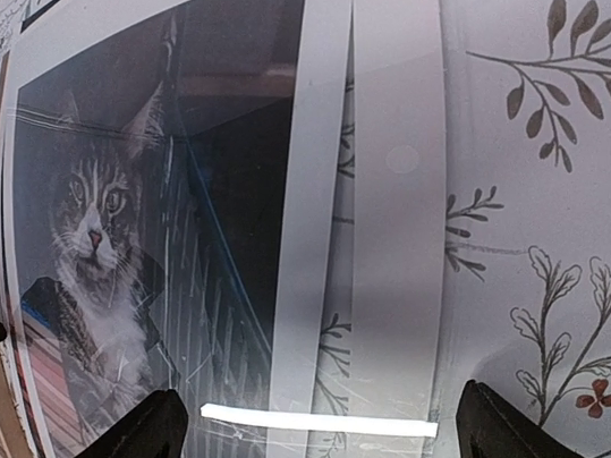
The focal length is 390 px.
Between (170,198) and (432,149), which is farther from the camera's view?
(170,198)

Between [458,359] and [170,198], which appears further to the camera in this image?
[170,198]

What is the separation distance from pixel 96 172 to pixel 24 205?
0.105 metres

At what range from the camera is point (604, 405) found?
0.249ft

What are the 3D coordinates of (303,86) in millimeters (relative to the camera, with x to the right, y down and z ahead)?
(-1, -42, 110)

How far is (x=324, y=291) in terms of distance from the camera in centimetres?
11.2

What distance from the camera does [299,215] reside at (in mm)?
114

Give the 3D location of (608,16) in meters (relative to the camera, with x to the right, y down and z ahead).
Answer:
(0.078, -0.054, 0.068)

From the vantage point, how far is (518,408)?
0.288ft

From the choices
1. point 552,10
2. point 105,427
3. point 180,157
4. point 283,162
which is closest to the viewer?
point 552,10

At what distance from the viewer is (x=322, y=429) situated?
0.384ft

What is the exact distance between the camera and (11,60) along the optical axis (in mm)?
234

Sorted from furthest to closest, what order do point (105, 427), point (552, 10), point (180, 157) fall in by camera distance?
point (105, 427)
point (180, 157)
point (552, 10)

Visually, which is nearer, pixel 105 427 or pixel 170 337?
pixel 170 337

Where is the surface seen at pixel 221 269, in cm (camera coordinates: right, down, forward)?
(-2.9, 1.4, 13.0)

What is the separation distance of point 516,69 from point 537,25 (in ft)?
0.048

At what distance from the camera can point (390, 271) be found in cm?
10.3

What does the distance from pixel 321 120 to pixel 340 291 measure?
1.95 inches

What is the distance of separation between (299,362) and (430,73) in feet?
0.308

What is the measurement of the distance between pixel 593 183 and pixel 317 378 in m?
0.097

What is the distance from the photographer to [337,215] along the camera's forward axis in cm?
10.8

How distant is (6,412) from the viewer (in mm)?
289
